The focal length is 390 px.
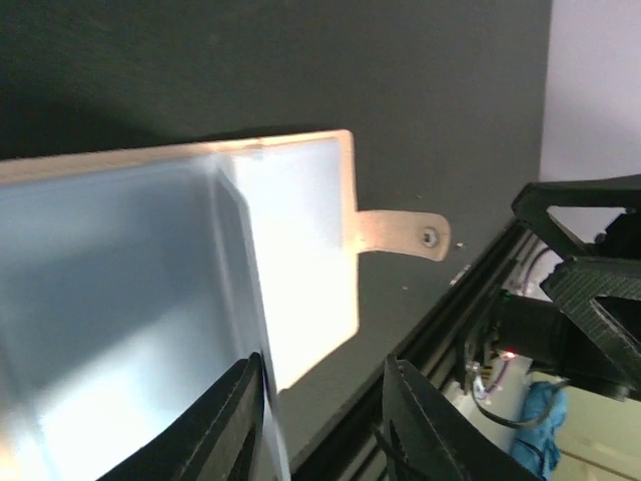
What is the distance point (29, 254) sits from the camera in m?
0.090

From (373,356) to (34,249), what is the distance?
18.7cm

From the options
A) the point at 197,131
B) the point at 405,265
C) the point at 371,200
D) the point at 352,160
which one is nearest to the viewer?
the point at 197,131

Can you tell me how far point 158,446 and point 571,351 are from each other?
40.1 centimetres

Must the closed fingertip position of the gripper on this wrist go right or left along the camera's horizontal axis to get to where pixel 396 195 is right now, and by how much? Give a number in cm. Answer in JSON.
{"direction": "right", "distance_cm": 4.3}

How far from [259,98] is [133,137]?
0.050 m

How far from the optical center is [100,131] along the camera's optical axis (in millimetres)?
100

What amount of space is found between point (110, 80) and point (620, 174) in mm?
681

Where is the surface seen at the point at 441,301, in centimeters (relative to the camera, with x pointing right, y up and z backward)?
(9.7, -4.7, -31.8)

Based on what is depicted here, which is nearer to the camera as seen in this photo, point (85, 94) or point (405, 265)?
point (85, 94)

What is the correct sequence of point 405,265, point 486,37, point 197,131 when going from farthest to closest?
point 486,37
point 405,265
point 197,131

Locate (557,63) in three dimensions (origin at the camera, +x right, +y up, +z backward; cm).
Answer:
(34.4, 26.2, -56.7)

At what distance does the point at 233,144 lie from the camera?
0.132 m

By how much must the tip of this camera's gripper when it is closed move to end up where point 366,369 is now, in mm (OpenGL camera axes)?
(26, -41, -135)

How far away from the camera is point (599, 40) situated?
53.1cm

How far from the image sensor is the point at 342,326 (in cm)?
19.6

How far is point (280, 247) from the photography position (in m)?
0.153

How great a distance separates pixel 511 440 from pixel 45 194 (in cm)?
78.4

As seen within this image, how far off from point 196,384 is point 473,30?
0.306 meters

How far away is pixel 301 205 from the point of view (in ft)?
0.523

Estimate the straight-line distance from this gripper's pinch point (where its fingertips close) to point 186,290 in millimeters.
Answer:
54

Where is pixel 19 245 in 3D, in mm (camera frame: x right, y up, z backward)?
(-68, 0, -88)

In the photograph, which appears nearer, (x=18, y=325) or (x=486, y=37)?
(x=18, y=325)

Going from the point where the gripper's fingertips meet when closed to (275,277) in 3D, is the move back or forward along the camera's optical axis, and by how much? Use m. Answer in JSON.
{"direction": "forward", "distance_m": 0.057}

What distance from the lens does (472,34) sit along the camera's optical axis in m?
0.294

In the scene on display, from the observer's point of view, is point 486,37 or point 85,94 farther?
point 486,37

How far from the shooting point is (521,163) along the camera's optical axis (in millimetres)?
469
